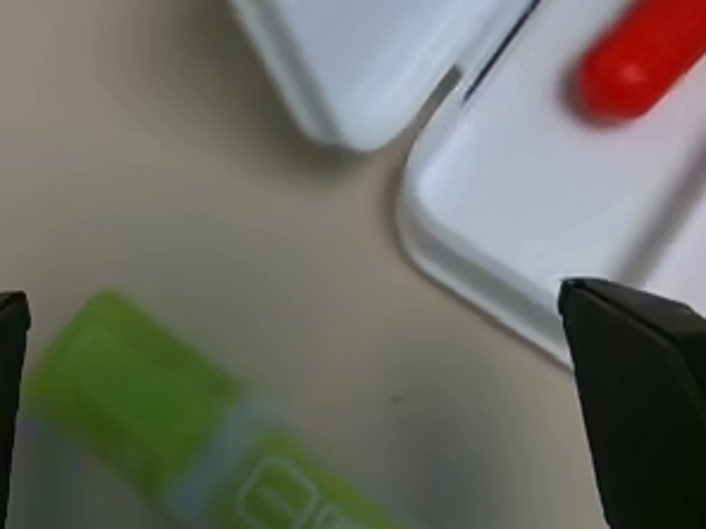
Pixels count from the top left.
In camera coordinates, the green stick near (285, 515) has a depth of 149 millimetres.
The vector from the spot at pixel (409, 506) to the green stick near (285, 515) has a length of 23 millimetres.
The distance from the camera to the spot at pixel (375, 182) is 178 millimetres.
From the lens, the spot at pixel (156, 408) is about 153 millimetres away.
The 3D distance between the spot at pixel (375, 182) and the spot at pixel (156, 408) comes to 59 millimetres.
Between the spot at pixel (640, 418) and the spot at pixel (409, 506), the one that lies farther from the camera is the spot at pixel (409, 506).
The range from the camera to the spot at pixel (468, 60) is 176 millimetres.
